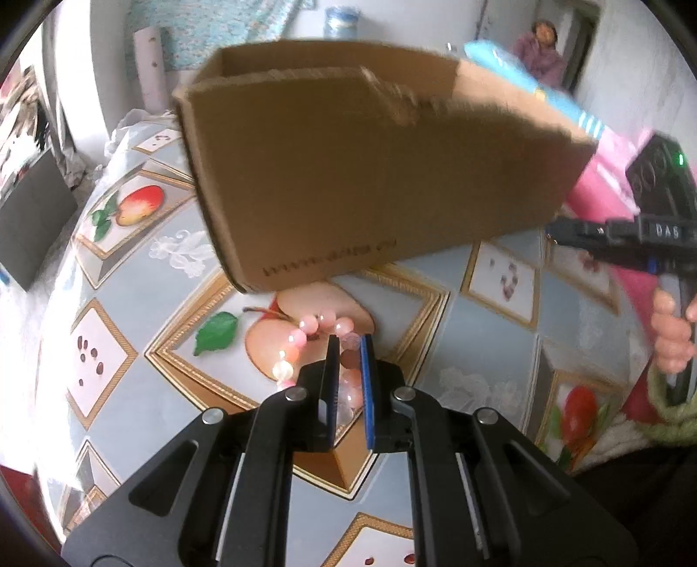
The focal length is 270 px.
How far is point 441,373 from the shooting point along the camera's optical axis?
133 millimetres

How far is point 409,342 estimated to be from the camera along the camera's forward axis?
142 mm

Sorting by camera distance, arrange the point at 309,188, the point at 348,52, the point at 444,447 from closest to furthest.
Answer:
the point at 444,447, the point at 309,188, the point at 348,52

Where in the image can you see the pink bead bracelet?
[314,344]

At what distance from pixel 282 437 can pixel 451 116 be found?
123 mm

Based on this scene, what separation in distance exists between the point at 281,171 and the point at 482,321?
0.14 metres

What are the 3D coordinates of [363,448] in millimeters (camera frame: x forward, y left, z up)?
(107, -6, -79)

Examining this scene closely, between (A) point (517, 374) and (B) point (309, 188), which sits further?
(A) point (517, 374)

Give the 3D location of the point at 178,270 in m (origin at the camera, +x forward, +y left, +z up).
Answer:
(0.150, 0.113, 0.005)

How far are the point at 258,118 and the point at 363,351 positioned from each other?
0.09 metres

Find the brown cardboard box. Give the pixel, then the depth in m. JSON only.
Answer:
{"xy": [370, 174], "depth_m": 0.102}

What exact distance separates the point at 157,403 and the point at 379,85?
0.562ft

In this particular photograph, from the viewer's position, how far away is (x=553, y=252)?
0.677ft

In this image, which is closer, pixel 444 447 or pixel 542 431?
pixel 444 447

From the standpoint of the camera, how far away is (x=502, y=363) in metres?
0.14

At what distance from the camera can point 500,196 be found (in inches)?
5.78

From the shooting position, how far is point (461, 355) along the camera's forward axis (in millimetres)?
139

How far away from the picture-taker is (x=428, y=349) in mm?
140

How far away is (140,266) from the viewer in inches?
5.77
